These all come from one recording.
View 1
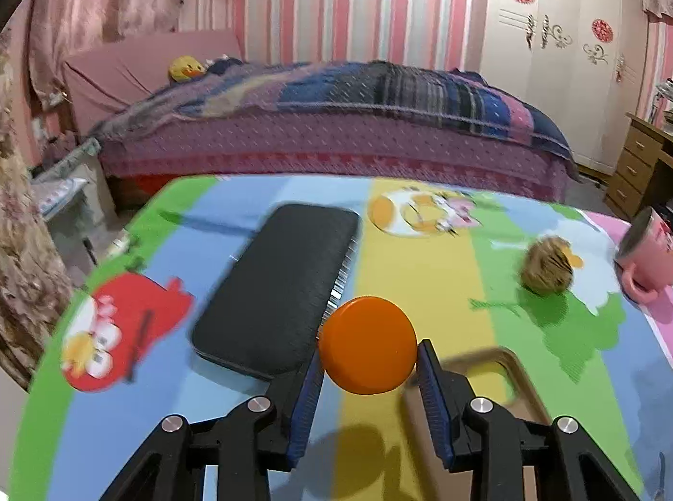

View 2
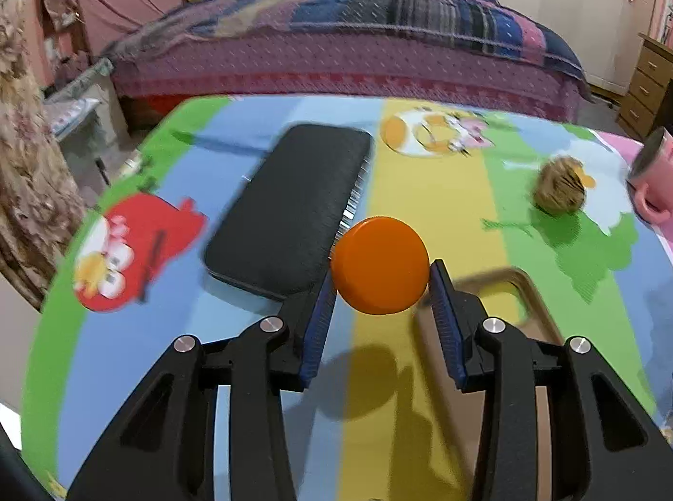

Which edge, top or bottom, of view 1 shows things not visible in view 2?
Top
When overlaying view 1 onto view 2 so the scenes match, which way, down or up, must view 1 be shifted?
Up
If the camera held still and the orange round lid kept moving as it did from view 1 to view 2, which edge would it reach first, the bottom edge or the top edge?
The top edge
